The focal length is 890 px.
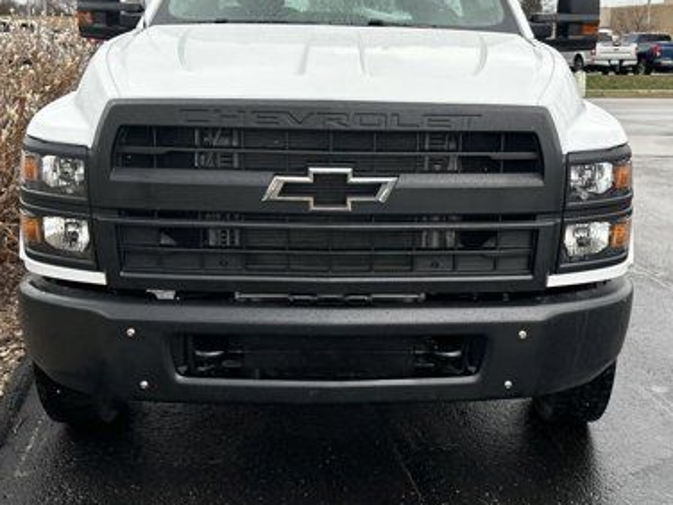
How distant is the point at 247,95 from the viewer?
277cm

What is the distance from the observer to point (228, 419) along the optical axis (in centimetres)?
396

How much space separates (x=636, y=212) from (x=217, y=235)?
692 centimetres

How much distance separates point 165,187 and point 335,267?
0.59 metres

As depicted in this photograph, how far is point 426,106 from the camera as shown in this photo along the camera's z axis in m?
2.77

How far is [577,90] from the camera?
340 cm

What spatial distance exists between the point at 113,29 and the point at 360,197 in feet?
7.68

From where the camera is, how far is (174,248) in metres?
2.84

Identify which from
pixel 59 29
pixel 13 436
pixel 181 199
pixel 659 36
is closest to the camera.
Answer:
pixel 181 199

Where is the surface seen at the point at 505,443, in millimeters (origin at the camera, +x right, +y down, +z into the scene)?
(710, 797, 3723)

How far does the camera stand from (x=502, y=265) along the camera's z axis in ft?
9.43

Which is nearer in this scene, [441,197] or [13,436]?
[441,197]

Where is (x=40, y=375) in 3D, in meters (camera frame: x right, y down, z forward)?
(-1.13, 0.47, 3.46)

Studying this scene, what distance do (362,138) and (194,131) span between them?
53 centimetres

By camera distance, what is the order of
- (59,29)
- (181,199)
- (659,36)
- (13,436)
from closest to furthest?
(181,199), (13,436), (59,29), (659,36)

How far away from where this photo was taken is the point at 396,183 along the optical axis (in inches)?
108

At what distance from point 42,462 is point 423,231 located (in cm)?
185

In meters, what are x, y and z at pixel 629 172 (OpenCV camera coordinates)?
(1.01, -0.28, 3.02)

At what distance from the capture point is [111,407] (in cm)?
374

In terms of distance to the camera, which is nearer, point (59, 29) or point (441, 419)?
point (441, 419)

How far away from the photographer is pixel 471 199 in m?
2.78

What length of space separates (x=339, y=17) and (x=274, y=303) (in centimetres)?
179
